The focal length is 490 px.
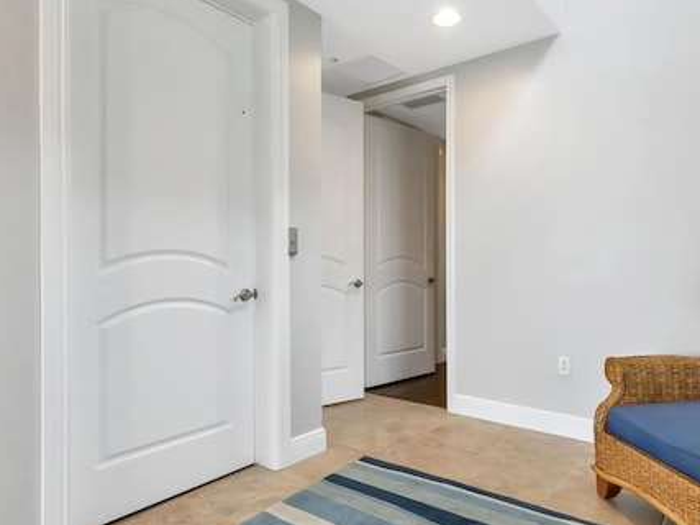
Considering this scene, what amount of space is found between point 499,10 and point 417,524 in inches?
93.2

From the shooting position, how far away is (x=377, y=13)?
2.46 meters

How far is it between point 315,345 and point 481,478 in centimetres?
101

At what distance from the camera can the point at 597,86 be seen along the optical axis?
8.27ft

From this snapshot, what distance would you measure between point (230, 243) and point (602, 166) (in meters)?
1.97

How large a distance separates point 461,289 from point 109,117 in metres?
2.18

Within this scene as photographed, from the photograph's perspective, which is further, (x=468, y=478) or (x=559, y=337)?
(x=559, y=337)

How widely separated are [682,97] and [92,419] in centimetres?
293

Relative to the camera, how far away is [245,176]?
2.37 meters

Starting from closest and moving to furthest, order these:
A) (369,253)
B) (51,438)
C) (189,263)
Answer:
1. (51,438)
2. (189,263)
3. (369,253)

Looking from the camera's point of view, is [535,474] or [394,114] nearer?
[535,474]

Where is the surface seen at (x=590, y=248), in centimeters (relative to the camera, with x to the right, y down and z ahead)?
(132, -8, 259)

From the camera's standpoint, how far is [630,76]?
241 cm

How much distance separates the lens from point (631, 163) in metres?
2.43

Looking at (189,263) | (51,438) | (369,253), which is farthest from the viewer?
(369,253)

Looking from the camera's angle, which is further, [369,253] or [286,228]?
[369,253]

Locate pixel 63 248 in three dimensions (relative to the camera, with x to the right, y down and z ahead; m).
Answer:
(-0.92, -0.05, 1.66)

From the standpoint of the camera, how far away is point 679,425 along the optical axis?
5.39 feet

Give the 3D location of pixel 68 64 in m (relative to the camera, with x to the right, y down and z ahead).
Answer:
(-0.91, -0.65, 1.64)

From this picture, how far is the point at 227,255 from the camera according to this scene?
2.31 m

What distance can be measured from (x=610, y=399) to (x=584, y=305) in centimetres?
77

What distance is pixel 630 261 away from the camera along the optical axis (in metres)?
2.46

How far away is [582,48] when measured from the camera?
8.40ft
